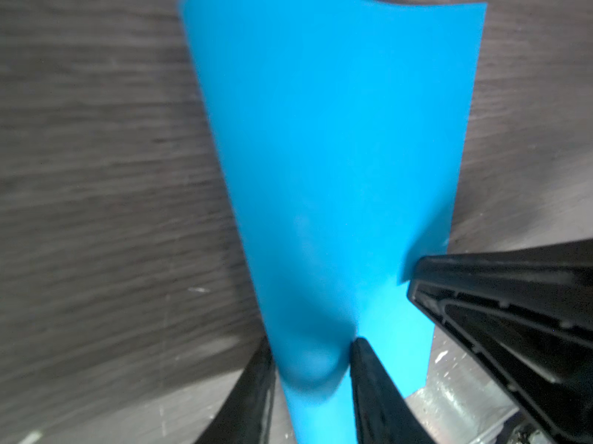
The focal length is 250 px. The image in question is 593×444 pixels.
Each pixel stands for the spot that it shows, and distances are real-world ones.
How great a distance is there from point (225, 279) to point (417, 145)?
0.074 meters

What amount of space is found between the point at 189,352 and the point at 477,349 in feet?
0.338

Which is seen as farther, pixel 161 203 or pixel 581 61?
pixel 581 61

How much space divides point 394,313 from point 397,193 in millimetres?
54

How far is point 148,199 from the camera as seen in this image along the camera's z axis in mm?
63

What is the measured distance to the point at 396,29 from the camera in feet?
0.204

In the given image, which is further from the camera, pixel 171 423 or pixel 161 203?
pixel 171 423

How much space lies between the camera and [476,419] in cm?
25.5

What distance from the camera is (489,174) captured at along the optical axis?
0.107 meters

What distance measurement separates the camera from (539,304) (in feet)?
0.229

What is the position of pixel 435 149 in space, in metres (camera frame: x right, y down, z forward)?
(0.049, -0.024, 0.084)

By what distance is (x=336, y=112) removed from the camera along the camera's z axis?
0.063m

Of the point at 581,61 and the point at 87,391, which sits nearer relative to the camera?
the point at 87,391

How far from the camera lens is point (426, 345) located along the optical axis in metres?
0.138

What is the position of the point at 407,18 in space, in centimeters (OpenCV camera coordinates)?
(3.0, -5.1, 6.3)

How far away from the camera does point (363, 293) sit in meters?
0.094

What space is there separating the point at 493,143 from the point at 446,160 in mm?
31

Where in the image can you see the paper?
(330,154)
